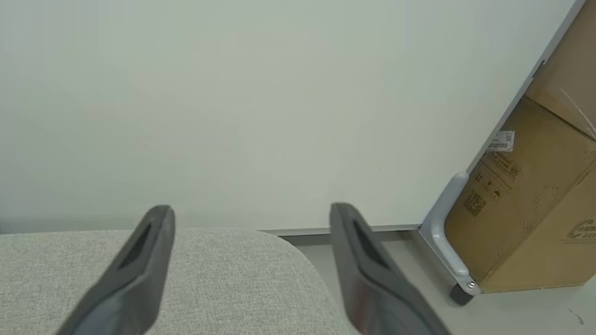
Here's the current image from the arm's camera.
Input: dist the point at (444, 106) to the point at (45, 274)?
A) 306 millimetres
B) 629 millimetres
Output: B) 629 millimetres
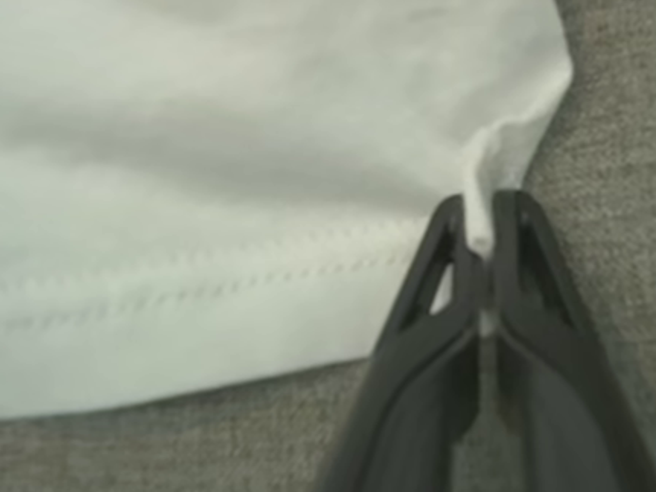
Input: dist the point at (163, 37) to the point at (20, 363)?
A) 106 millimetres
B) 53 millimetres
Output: B) 53 millimetres
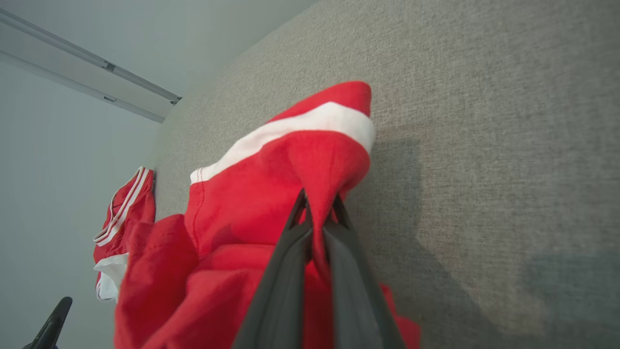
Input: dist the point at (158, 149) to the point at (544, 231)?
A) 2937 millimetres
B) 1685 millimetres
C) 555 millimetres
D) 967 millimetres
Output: C) 555 millimetres
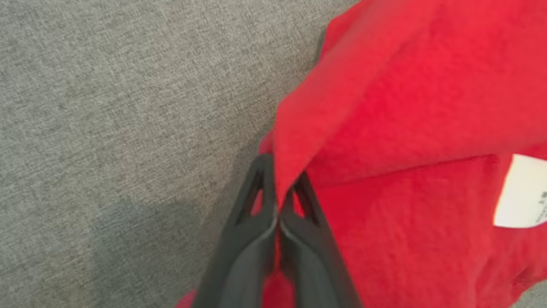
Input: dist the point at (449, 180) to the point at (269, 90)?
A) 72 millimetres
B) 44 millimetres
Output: A) 72 millimetres
